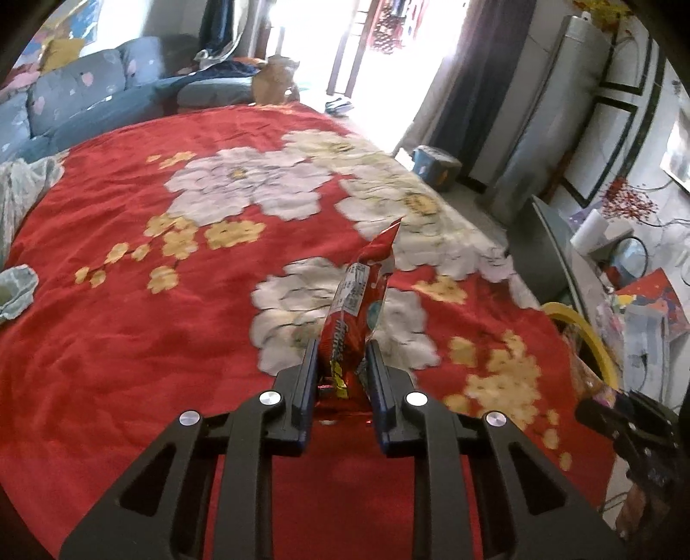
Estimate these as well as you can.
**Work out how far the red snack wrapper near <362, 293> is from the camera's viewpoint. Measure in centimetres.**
about 12.1 centimetres

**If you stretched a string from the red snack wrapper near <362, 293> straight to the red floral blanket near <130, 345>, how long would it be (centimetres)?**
about 13.2 centimetres

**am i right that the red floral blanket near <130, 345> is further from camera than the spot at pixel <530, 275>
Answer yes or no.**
no

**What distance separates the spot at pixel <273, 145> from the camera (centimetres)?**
about 30.0 centimetres

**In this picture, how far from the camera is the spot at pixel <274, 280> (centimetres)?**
about 16.4 centimetres

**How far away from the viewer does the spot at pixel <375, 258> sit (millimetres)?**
about 126 millimetres

